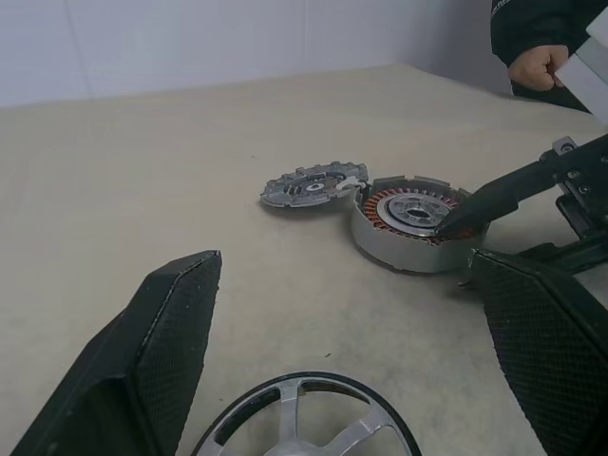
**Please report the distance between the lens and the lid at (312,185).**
approx. 11.7 inches

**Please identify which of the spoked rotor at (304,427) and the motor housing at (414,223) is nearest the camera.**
the spoked rotor

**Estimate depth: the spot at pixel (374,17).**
approx. 30.7 inches

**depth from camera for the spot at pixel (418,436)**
approx. 5.5 inches

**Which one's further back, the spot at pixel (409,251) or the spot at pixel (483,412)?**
the spot at pixel (409,251)

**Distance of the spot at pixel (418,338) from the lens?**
approx. 7.1 inches

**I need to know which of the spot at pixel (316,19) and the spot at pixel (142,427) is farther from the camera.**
the spot at pixel (316,19)

